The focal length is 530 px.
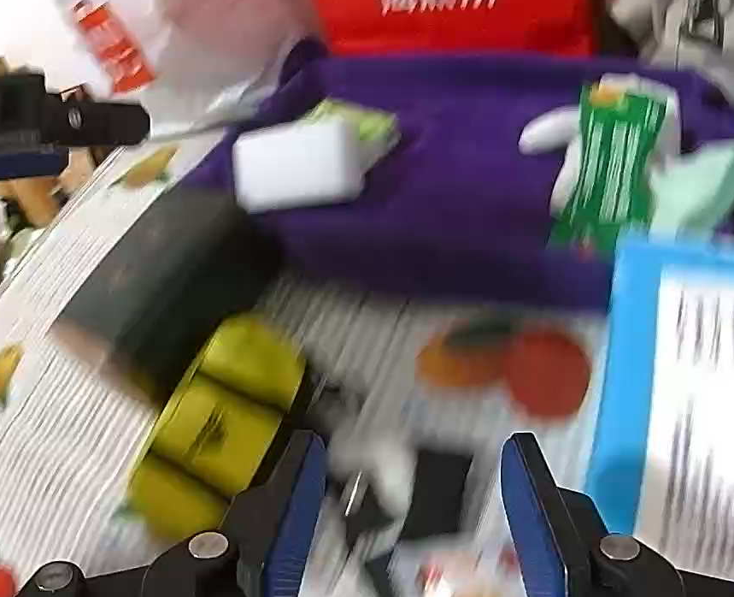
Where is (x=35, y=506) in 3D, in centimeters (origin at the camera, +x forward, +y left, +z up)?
(25.9, 20.7, -12.4)

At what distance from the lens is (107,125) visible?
0.568ft

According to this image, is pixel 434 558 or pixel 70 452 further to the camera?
pixel 70 452

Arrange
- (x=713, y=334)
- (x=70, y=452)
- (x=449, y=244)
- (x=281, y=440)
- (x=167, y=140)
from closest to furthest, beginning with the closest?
(x=713, y=334) < (x=281, y=440) < (x=449, y=244) < (x=70, y=452) < (x=167, y=140)

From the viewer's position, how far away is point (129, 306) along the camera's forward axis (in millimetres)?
247

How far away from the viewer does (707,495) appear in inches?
4.88

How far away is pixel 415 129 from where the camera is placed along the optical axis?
1.246 feet

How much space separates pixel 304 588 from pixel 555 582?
0.162 m

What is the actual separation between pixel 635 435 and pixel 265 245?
0.730 feet

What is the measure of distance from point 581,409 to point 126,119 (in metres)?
0.225

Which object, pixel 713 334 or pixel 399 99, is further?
pixel 399 99

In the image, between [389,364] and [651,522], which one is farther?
[389,364]

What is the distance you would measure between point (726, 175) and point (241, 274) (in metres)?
0.260

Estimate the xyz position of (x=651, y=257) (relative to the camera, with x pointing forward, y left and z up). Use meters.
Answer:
(0.184, -0.110, 0.017)

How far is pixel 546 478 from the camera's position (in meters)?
0.092

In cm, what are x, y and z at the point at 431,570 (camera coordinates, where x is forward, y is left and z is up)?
(18.6, -2.4, -10.7)

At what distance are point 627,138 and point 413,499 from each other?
0.730 ft

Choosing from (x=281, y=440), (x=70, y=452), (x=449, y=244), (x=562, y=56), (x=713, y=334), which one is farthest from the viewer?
(x=562, y=56)

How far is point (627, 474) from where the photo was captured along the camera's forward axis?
138 millimetres

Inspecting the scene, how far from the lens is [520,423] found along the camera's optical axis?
22.0 cm

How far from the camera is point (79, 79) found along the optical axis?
74.5 cm

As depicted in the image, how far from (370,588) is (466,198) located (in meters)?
0.227

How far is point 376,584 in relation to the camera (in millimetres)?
190
